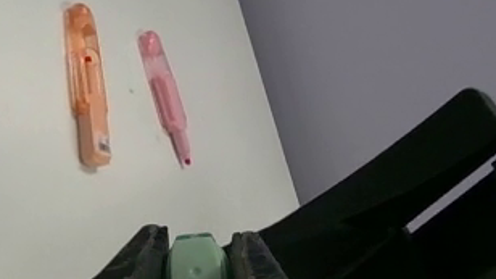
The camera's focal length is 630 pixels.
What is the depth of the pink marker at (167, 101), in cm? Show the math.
Physical size ~ 11.7 cm
Opposite edges: (146, 33), (188, 165)
Apparent size = sqrt((188 - 146)**2 + (165 - 33)**2) = 139 px
Distance from the camera = focal length * physical size / apparent size = 630 * 11.7 / 139 = 53.0 cm
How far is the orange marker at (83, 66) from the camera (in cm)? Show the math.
Physical size ~ 11.7 cm
Opposite edges: (75, 5), (98, 167)
Apparent size = sqrt((98 - 75)**2 + (167 - 5)**2) = 164 px
Distance from the camera = focal length * physical size / apparent size = 630 * 11.7 / 164 = 44.9 cm
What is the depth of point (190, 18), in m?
0.63
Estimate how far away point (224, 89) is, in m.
0.67
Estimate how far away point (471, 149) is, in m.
0.19
